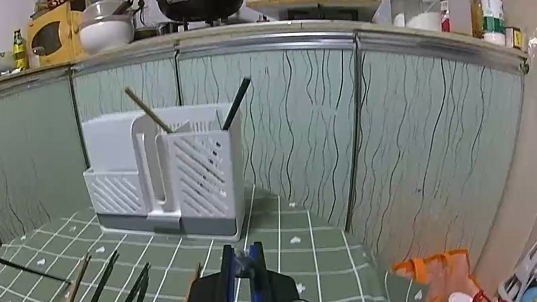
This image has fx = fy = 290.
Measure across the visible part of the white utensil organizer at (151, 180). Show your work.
True size ≈ 19.0 cm
Edge pixels: (161, 109), (165, 232)
Apparent size = √((165 - 161)² + (232 - 109)²) = 123 px
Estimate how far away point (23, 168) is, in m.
0.728
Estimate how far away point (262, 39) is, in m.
0.605
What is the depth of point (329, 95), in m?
0.608
